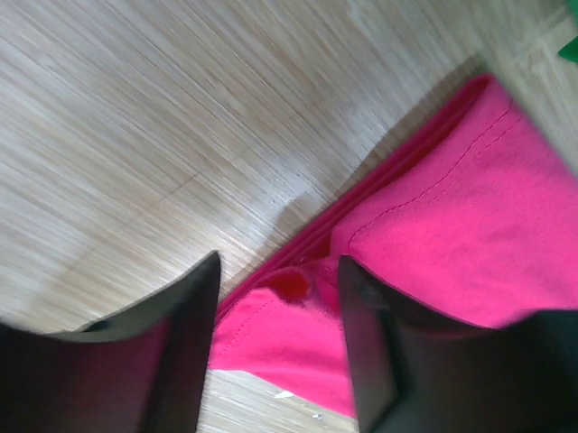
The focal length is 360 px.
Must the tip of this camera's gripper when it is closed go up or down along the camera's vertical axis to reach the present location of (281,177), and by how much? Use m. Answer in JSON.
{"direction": "up", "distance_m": 0.036}

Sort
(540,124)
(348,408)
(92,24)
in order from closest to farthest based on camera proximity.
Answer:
(92,24) < (540,124) < (348,408)

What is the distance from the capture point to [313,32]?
11.6 centimetres

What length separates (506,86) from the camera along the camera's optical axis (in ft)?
0.42

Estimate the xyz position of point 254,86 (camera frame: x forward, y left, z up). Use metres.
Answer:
(0.126, 0.013, 0.047)

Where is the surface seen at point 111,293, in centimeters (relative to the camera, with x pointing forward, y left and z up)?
(19.1, 9.7, -4.1)

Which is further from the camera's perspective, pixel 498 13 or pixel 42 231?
pixel 42 231

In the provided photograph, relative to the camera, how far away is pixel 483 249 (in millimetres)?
174

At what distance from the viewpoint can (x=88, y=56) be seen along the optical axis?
11.8 centimetres

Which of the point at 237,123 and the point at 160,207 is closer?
the point at 237,123

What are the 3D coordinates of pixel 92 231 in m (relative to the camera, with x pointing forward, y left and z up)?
(0.164, 0.092, -0.006)

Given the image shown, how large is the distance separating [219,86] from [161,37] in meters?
0.02

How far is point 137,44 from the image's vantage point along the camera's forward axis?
11.6 cm

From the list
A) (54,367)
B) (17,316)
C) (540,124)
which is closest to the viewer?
(54,367)

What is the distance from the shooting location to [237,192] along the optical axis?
0.15 m

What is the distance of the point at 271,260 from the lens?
178 mm

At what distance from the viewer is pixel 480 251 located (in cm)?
17.5

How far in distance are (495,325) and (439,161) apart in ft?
0.42

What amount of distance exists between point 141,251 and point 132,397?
121mm

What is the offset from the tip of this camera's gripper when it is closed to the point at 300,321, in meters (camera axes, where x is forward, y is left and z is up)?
(0.047, -0.009, -0.039)

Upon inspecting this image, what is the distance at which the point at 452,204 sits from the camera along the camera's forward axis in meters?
0.16

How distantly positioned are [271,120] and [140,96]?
1.89 inches

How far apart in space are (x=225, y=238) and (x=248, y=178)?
0.04m

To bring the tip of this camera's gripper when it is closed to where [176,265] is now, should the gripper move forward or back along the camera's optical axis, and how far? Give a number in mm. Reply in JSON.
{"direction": "forward", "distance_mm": 30}

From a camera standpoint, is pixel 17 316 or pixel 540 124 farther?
pixel 17 316

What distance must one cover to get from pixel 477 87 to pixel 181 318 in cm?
12.6

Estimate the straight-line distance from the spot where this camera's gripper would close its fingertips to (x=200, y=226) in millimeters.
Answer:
43
